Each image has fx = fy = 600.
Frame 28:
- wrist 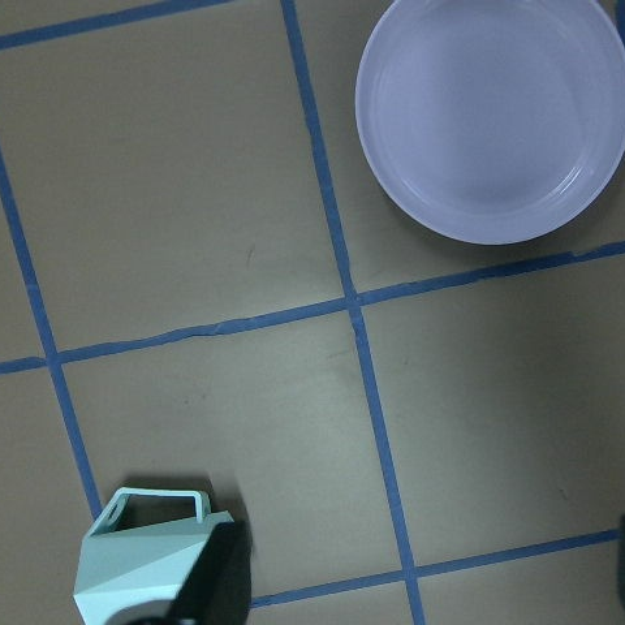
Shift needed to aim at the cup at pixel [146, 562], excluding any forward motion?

Left: 18.7 cm, down: 15.3 cm.

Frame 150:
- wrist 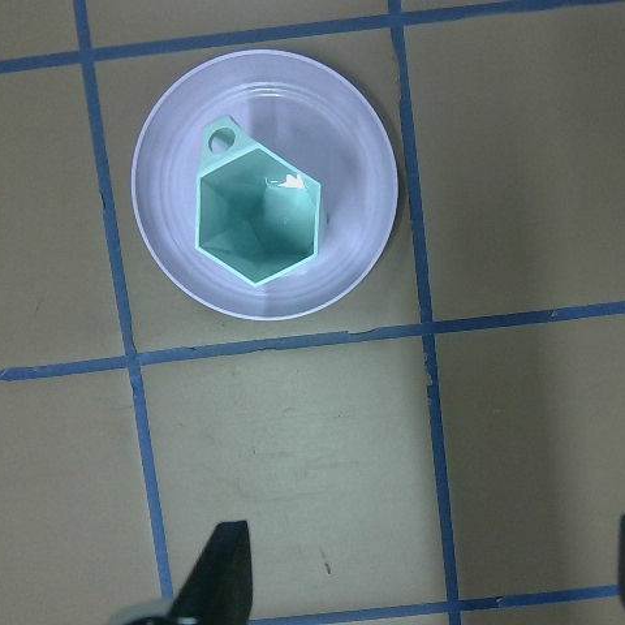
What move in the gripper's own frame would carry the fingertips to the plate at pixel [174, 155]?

Left: 17.7 cm, up: 14.5 cm, forward: 32.3 cm.

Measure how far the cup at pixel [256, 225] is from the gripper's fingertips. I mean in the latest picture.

Approximately 35.8 cm.

